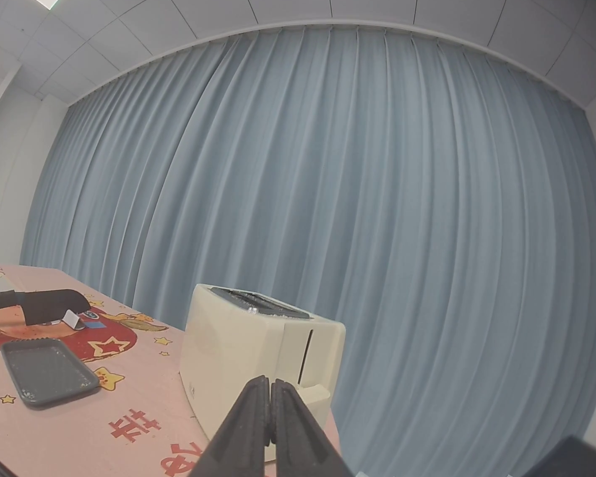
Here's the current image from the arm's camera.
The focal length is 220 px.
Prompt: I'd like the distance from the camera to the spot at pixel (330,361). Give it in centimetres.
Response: 21.1 centimetres

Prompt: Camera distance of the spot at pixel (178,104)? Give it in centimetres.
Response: 134.3 centimetres

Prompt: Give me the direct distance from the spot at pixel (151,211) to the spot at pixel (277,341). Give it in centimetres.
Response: 133.4 centimetres

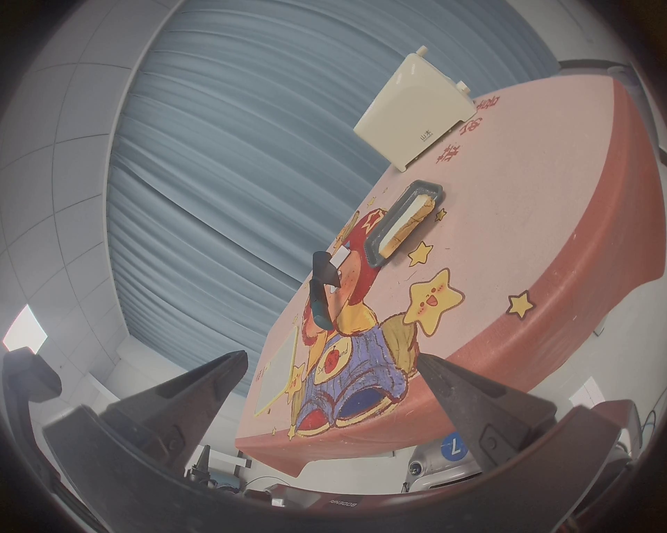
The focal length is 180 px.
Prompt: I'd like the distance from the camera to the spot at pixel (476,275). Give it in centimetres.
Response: 12.4 centimetres

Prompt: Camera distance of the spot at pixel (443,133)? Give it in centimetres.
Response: 27.8 centimetres

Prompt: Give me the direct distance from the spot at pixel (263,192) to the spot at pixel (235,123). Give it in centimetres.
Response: 47.5 centimetres

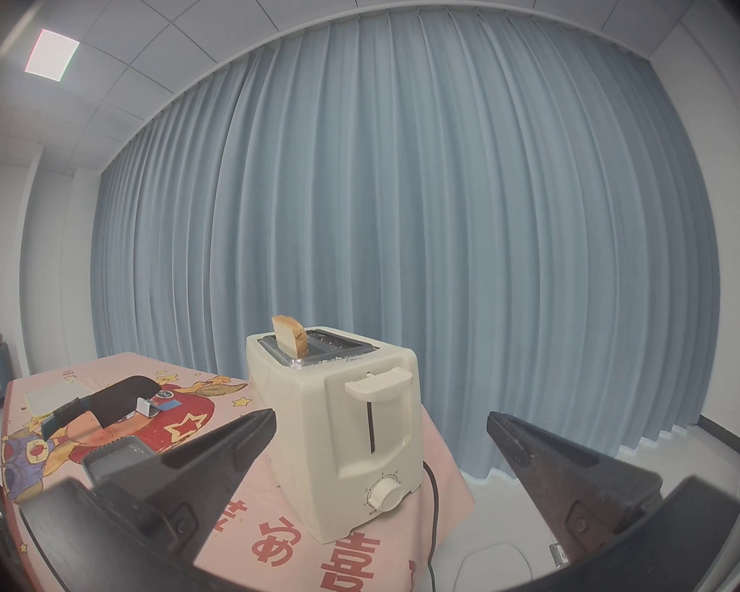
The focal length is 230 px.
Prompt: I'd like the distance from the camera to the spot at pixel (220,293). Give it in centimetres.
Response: 108.4 centimetres

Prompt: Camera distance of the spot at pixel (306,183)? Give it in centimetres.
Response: 97.0 centimetres

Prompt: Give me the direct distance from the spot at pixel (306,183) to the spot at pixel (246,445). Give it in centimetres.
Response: 109.7 centimetres

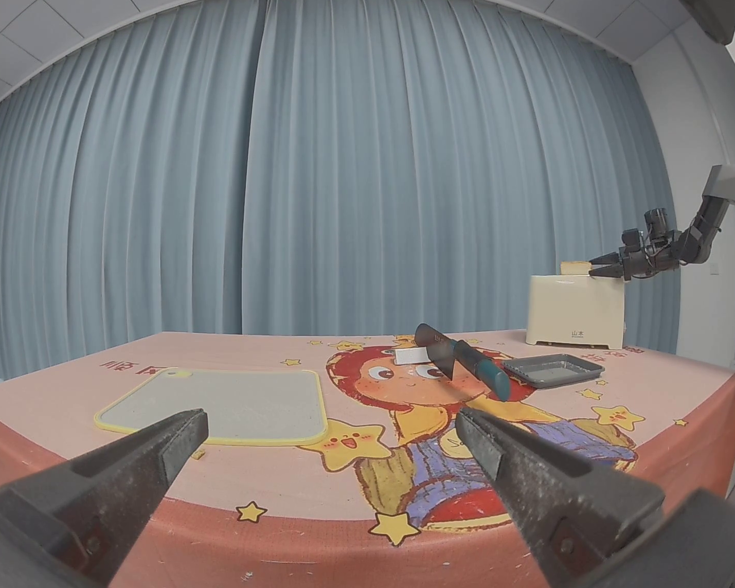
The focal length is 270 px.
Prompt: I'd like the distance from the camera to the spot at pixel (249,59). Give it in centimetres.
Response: 102.5 centimetres

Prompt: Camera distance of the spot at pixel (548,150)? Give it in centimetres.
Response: 130.1 centimetres

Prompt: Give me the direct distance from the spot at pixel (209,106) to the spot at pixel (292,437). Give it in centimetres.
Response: 149.9 centimetres

